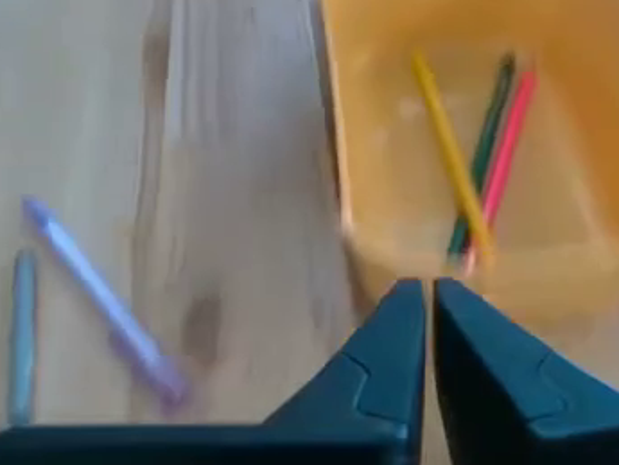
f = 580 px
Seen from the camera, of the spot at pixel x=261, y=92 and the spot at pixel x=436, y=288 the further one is the spot at pixel x=261, y=92.
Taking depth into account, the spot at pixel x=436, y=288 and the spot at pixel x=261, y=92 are 0.256 m apart.
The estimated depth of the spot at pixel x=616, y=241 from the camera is 0.254 m.
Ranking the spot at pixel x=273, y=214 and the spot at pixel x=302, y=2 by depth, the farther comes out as the spot at pixel x=302, y=2.
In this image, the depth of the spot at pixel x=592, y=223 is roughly 0.265 m.
